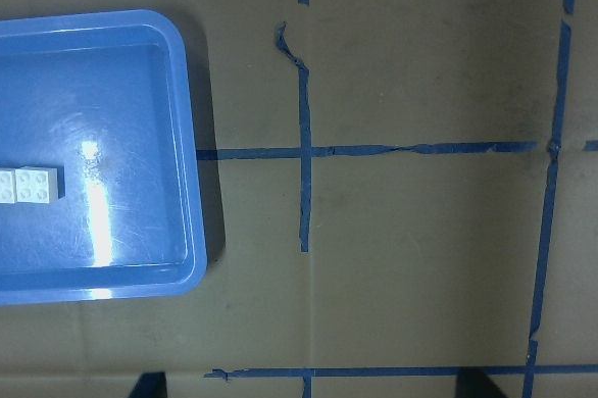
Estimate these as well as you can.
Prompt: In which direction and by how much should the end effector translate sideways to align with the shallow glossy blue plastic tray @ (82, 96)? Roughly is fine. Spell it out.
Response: twenty centimetres left

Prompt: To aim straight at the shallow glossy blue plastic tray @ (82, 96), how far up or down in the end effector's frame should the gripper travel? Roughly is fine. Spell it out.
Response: fourteen centimetres up

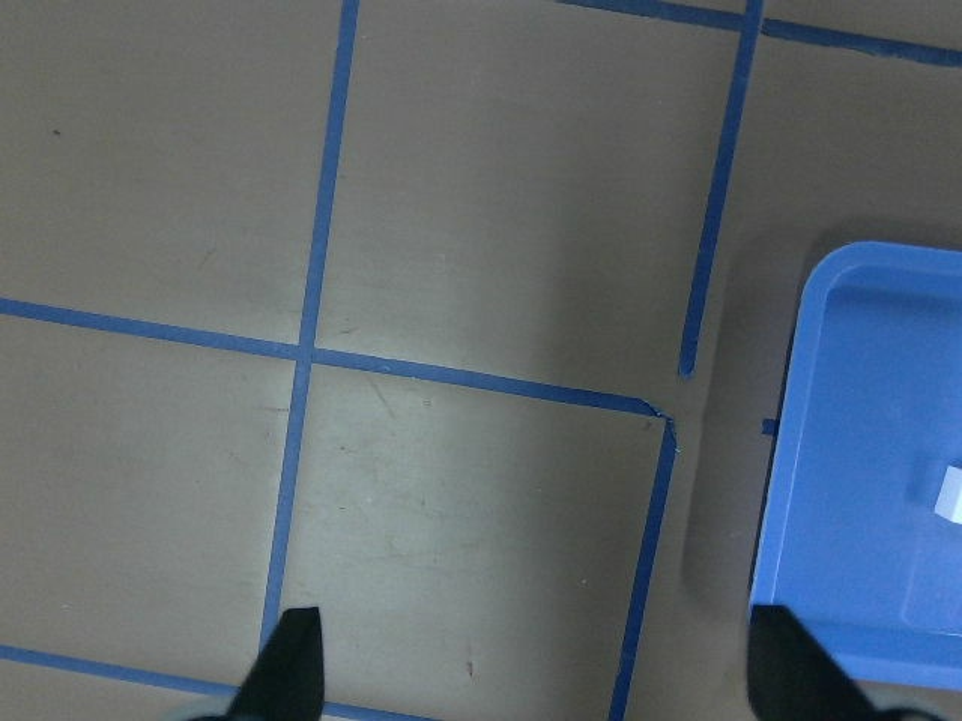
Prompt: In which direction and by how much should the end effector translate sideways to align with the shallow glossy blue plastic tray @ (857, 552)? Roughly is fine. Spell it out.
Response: twenty-three centimetres right

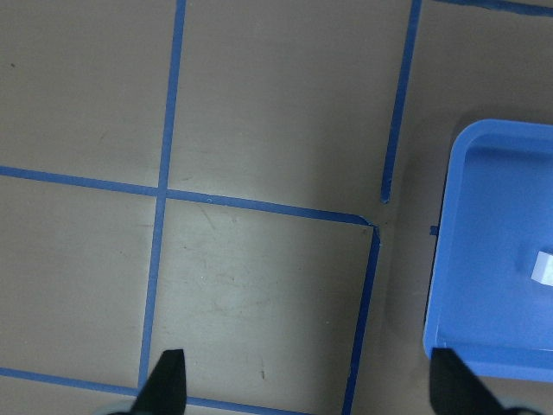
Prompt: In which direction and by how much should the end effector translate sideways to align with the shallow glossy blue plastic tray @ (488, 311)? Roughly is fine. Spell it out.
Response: twenty-two centimetres right

